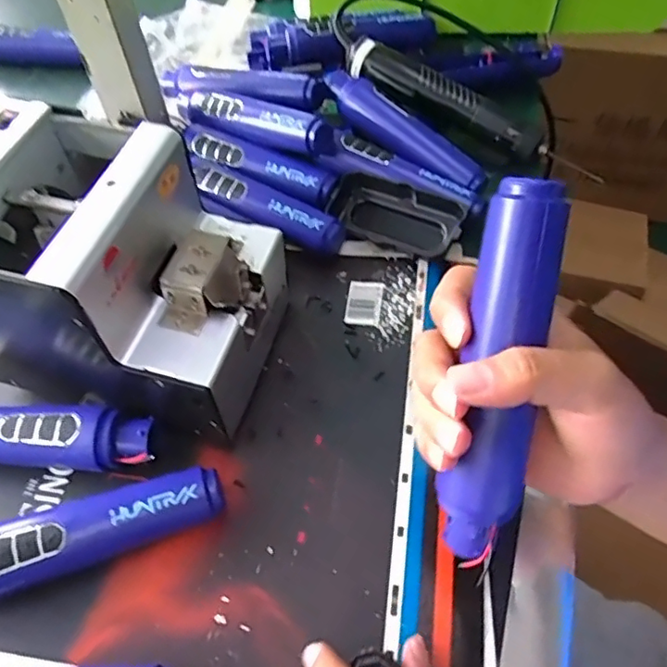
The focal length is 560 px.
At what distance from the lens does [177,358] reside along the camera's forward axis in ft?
1.035

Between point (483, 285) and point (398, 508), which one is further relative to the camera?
point (398, 508)

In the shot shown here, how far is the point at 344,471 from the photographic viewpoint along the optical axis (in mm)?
358

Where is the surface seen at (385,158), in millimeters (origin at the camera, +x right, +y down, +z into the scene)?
(44, -148, 478)

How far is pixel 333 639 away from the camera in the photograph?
0.304 metres

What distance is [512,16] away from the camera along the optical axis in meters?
0.621

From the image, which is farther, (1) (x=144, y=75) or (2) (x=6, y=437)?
(1) (x=144, y=75)

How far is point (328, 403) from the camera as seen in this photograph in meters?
0.388

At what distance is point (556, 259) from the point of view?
0.771 feet

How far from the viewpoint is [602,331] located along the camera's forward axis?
94.0 centimetres

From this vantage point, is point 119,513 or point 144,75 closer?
point 119,513

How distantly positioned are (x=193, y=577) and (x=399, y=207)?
316mm

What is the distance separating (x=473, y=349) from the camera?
0.815ft

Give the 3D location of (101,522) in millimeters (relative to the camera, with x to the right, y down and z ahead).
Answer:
(-127, 103, 308)

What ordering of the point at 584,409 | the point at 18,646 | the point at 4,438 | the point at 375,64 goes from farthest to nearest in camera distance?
the point at 375,64, the point at 4,438, the point at 18,646, the point at 584,409

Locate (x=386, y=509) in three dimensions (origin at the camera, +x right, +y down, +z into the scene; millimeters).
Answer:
(32, 107, 342)

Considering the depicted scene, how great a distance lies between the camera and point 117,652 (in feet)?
0.997

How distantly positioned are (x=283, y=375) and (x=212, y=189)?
0.175 meters

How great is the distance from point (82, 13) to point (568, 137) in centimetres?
113.9

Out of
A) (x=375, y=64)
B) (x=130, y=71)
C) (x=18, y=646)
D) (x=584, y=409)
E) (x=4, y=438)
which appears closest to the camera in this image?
(x=584, y=409)

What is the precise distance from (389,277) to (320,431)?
137 millimetres

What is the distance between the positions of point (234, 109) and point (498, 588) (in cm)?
42.8

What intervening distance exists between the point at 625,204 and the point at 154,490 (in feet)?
4.670
